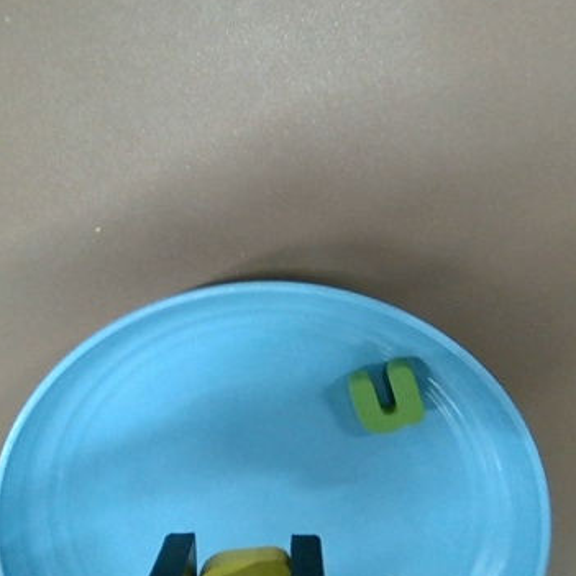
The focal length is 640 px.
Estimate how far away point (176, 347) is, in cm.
22.1
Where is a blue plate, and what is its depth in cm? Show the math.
Pixel: (201, 417)
Edges: (1, 460), (541, 466)
Apparent span = √((541 - 1)² + (466 - 460)²) = 540 px
Actual span ≈ 18.3 cm
Depth = focal length · actual span / apparent span = 640 · 18.3 / 540 = 21.7 cm
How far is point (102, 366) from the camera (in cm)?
21.9
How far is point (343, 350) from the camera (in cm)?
22.2
